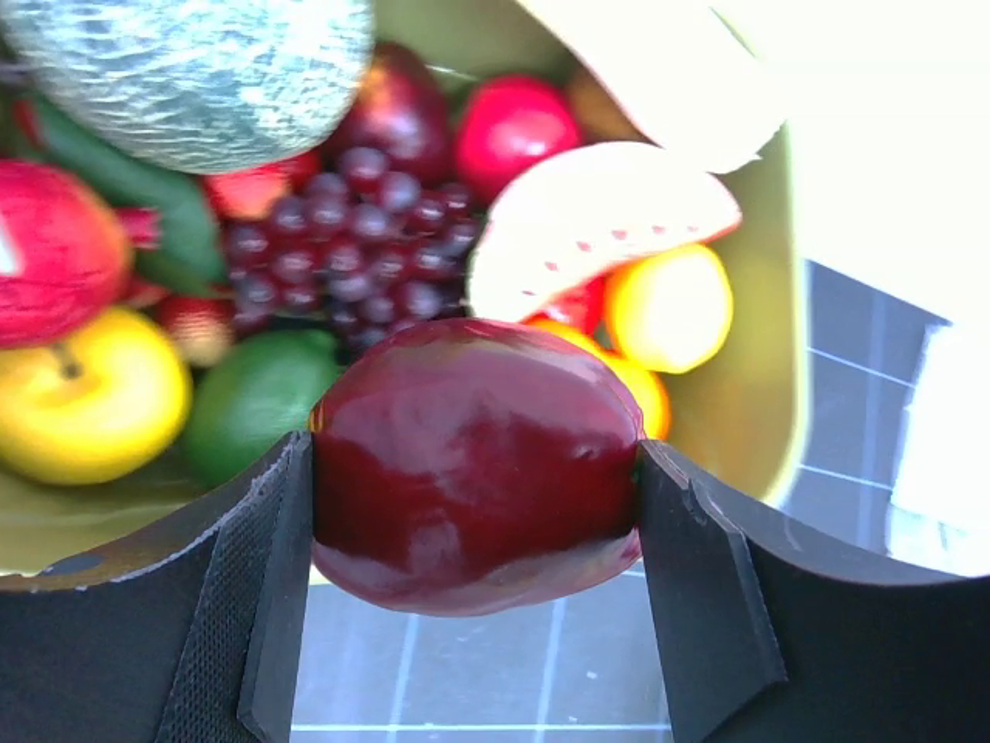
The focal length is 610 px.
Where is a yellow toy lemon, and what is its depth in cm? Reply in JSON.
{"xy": [669, 301], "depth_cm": 31.7}
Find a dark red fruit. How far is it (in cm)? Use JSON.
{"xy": [475, 441], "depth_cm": 12.1}
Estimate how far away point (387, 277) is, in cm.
29.2
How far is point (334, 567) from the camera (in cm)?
13.2
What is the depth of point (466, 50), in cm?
33.0
